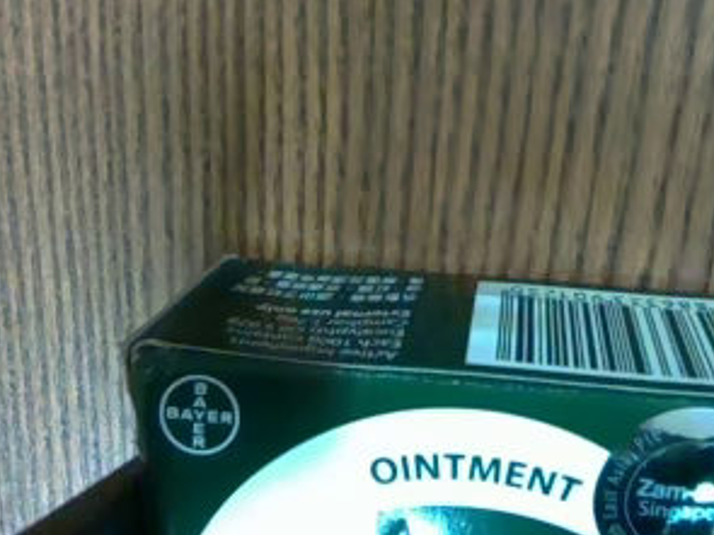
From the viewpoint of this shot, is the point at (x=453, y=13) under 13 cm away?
yes

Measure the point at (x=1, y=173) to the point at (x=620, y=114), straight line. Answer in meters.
around 0.08 m

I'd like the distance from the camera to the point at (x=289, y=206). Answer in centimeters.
around 10 cm

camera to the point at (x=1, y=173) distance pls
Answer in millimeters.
around 106 mm

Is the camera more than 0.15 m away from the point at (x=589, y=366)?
no

